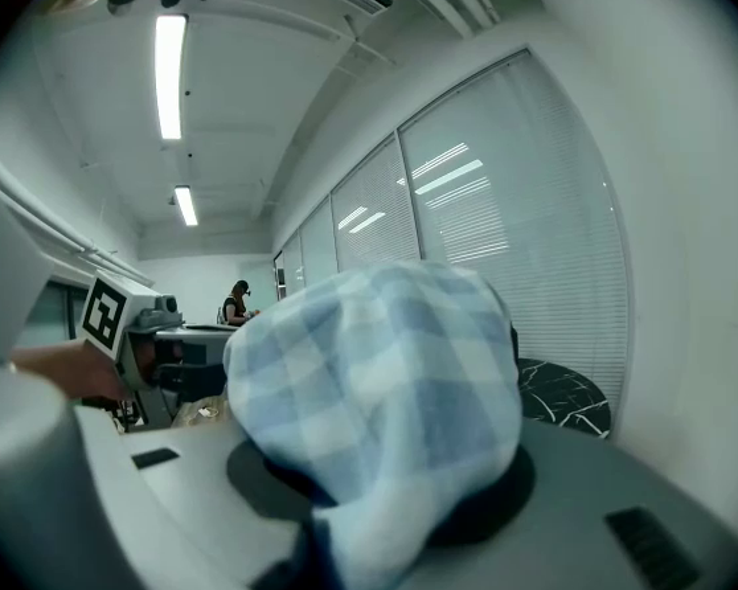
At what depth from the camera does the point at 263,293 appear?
435.6 centimetres

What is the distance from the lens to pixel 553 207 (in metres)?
0.65

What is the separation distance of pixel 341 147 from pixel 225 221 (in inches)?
141.02

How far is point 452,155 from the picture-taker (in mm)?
1004

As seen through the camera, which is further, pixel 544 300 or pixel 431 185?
pixel 431 185

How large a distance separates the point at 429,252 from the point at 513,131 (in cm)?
85.0

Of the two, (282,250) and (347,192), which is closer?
(347,192)

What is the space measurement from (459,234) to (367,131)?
4.515 ft

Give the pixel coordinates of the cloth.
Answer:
(373, 386)

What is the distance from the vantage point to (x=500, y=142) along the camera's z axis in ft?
2.53

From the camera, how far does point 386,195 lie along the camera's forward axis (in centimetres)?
147.6

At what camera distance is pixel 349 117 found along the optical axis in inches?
67.46

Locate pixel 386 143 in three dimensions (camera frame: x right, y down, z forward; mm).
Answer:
(135, -1245, 1407)

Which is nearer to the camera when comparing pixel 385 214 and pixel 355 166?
pixel 385 214

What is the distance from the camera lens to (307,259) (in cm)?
284.4

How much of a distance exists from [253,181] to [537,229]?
158.89 inches

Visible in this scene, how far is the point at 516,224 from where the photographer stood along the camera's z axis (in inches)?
31.56

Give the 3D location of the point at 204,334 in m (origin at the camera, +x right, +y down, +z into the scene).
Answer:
(-0.147, 0.034, 0.149)
